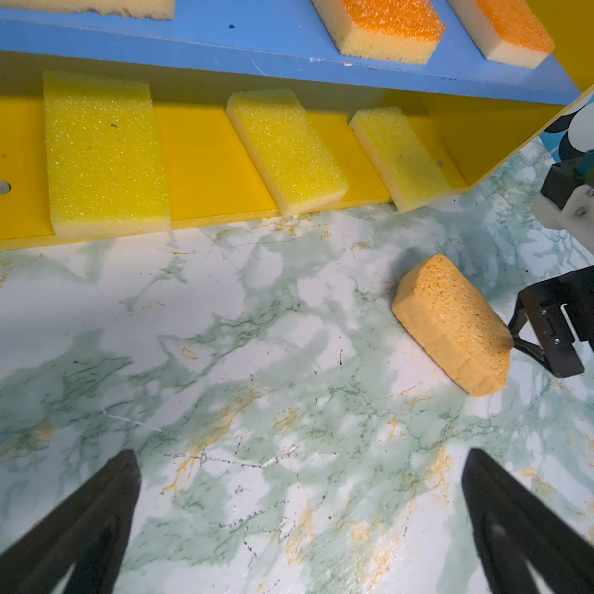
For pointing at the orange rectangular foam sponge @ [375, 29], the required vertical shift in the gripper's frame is up.
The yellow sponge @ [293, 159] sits 30 cm from the camera.
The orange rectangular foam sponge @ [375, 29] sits 17 cm from the camera.
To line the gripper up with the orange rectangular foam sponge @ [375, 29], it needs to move 4 cm right.
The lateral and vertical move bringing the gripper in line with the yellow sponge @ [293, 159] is 0 cm left and 4 cm up.
